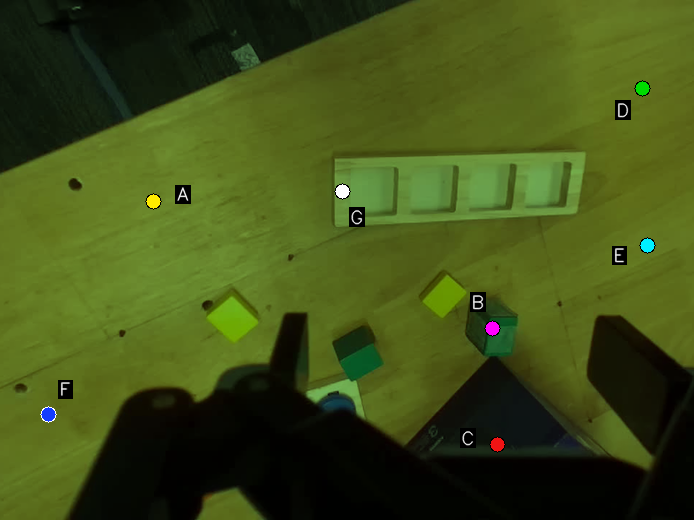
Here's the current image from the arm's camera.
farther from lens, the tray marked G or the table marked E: table
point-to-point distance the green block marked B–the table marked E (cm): 18.3
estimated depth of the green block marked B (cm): 44.2
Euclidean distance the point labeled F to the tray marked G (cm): 29.7
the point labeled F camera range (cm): 43.1
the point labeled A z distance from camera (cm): 39.3
